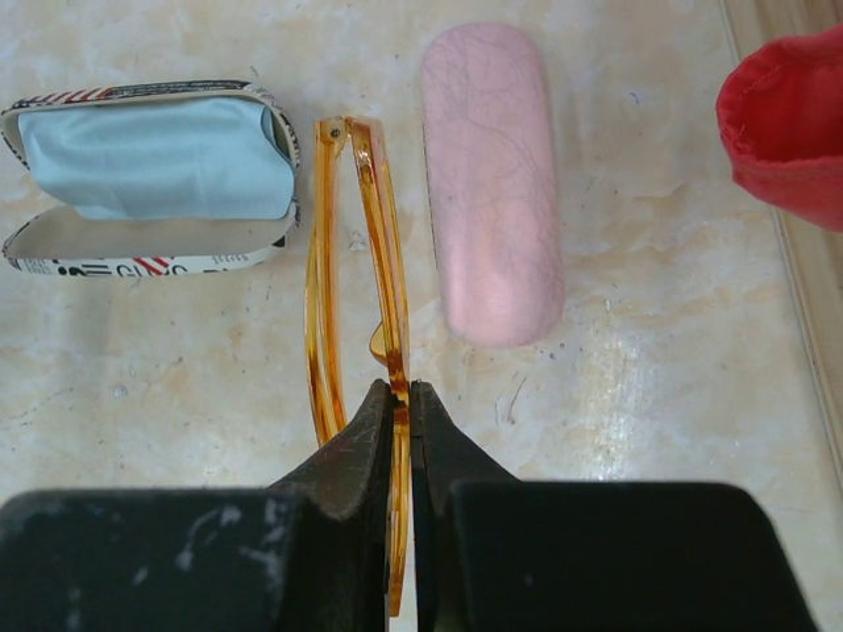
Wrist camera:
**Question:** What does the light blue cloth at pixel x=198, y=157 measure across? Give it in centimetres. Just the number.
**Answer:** 6.4

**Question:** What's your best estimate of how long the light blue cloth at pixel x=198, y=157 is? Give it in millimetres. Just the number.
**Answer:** 135

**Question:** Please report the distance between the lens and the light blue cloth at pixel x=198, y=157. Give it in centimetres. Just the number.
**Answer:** 27.3

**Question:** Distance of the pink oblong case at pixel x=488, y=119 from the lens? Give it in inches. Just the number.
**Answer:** 9.4

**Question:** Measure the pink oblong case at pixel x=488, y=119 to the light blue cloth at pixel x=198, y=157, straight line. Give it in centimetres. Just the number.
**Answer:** 15.4

